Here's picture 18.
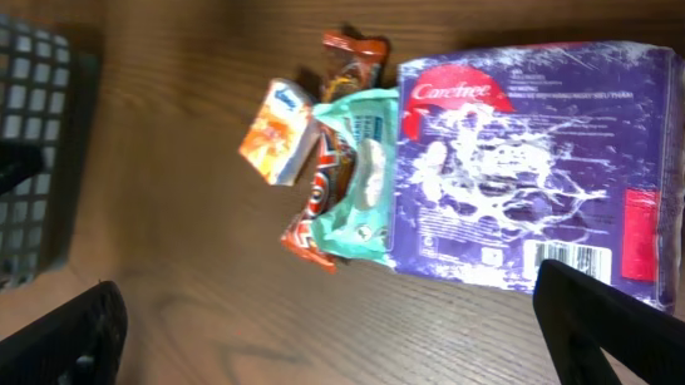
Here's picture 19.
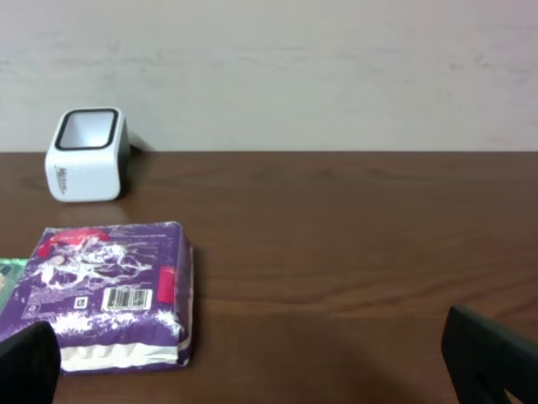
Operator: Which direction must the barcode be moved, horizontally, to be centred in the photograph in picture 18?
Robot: left
